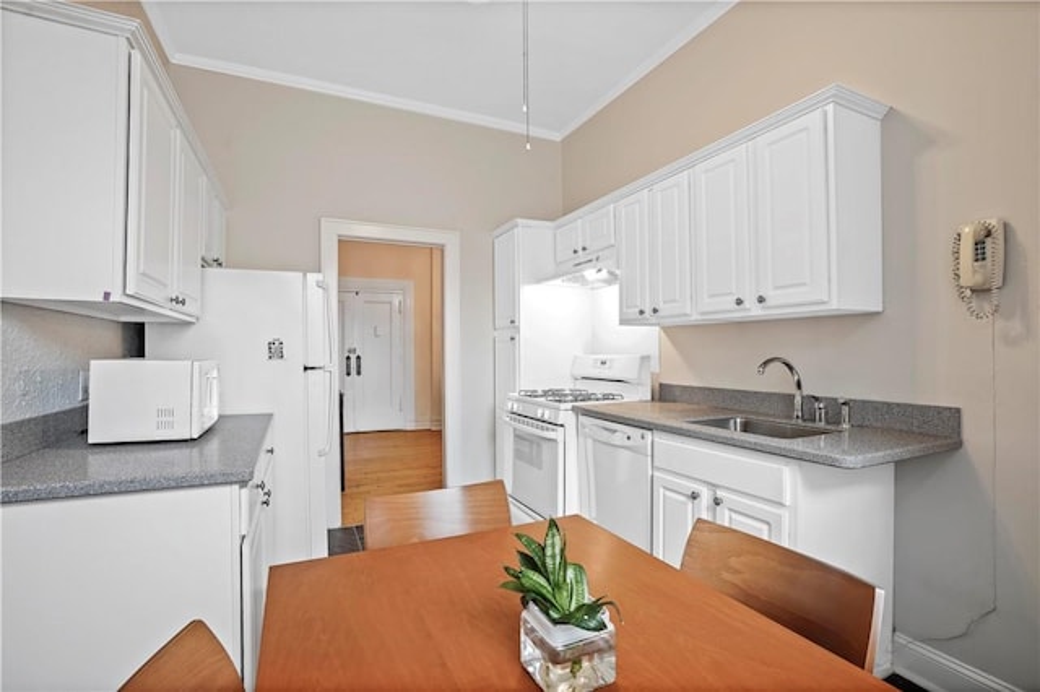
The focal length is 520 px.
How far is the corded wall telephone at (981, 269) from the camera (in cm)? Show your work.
Edge pixels: (978, 220), (978, 319)
Actual size across the line of sight ≈ 33.9 cm
Apparent size = 319 − 220 = 99 px
Depth = focal length × actual size / apparent size = 520 × 33.9 / 99 = 178.1 cm
